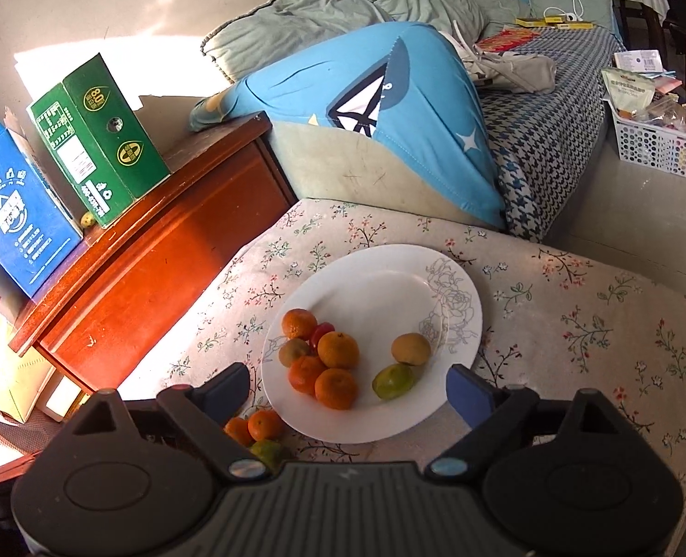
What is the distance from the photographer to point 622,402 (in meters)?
0.165

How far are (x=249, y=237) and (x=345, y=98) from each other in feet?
0.874

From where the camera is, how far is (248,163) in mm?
474

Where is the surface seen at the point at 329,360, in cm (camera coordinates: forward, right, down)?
(26.7, -1.1, 6.5)

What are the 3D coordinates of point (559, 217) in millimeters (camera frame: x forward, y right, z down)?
(646, 481, -138)

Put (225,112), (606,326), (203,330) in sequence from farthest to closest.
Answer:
1. (225,112)
2. (203,330)
3. (606,326)

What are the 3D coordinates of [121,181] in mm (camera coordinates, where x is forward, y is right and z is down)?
(342, -267, -119)

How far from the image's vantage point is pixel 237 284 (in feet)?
1.464

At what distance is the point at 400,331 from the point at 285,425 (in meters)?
0.128

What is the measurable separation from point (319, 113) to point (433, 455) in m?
0.365

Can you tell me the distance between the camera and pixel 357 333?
0.305 m

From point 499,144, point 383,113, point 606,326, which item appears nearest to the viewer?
point 606,326

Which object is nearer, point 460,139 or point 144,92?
point 460,139

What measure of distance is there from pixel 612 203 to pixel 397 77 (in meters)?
0.810

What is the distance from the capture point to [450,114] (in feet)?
0.894

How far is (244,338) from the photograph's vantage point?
372mm

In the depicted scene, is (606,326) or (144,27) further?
(144,27)

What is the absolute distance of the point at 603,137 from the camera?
29.61 inches

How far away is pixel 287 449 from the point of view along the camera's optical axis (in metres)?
0.240

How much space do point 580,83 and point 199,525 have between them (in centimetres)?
92.3

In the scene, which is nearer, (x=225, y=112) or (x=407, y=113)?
(x=407, y=113)

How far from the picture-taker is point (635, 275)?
21.8 cm

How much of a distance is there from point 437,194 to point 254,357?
25.5cm
